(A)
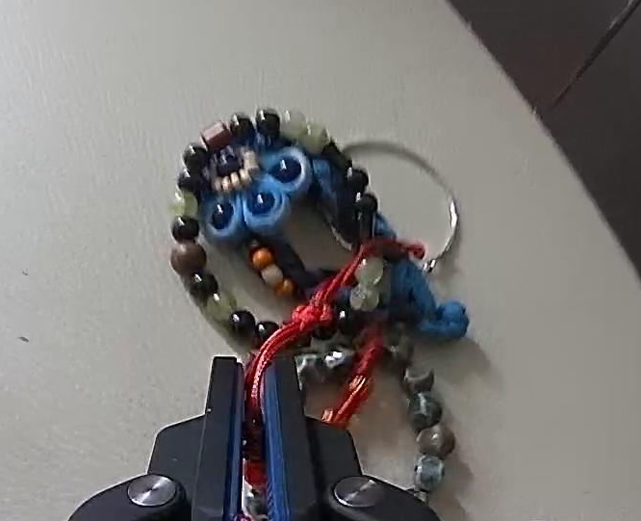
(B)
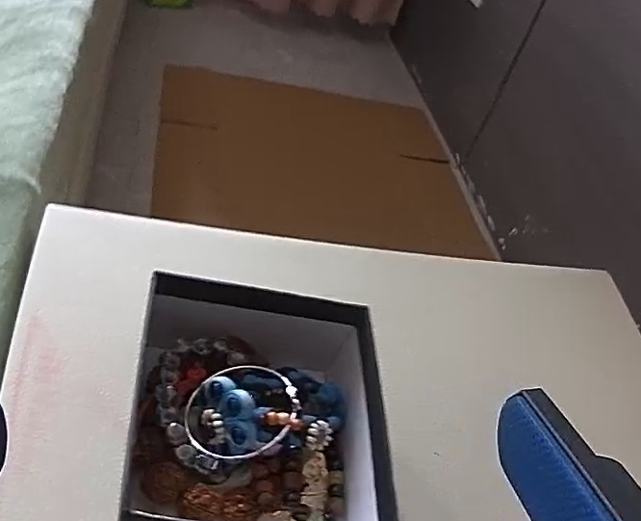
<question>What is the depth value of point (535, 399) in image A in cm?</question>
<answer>Roughly 17.9 centimeters.</answer>
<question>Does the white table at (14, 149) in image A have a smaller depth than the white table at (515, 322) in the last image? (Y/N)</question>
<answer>Y.</answer>
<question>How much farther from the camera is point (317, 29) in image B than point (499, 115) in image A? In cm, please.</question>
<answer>145.9 centimeters.</answer>
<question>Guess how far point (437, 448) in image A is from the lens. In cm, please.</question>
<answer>Roughly 15.6 centimeters.</answer>
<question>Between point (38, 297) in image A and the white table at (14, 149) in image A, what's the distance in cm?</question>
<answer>Roughly 4.9 centimeters.</answer>
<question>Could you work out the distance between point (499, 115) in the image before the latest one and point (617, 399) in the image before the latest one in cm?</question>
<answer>Roughly 12.4 centimeters.</answer>
